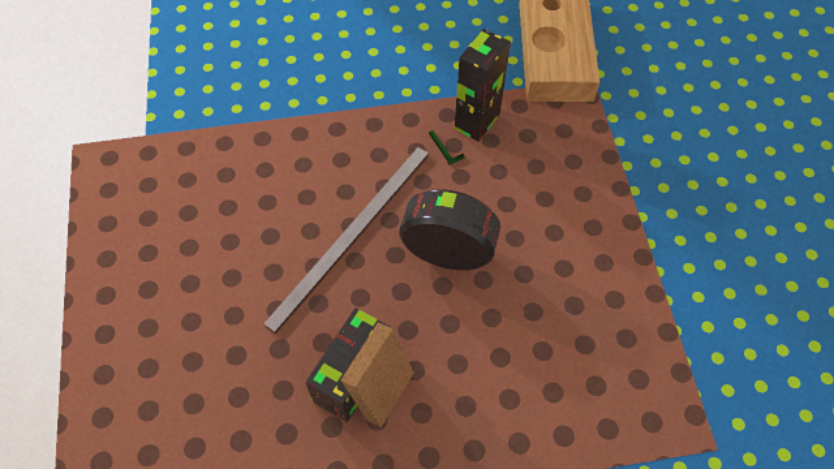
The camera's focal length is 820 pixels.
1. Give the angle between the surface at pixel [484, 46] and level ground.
about 0°
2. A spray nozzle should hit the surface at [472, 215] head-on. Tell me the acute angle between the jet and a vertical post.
about 26°
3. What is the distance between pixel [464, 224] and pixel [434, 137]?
about 16.4 centimetres
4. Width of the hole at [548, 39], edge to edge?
about 3.5 centimetres
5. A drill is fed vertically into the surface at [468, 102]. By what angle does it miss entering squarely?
about 90°
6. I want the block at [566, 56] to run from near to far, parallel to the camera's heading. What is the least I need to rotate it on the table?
about 0°
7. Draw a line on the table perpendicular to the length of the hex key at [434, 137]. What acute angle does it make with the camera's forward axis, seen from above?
about 61°
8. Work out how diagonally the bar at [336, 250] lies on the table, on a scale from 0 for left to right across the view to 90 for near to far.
about 54°
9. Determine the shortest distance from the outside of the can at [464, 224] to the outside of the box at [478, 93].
about 11.1 centimetres
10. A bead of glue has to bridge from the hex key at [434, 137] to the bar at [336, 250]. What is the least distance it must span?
about 1.3 centimetres
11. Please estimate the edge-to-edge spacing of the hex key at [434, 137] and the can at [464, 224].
about 7.6 centimetres
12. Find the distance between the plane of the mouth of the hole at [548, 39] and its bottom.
about 1.2 centimetres
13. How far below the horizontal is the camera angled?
about 61°
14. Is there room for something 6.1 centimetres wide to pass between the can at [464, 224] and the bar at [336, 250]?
no
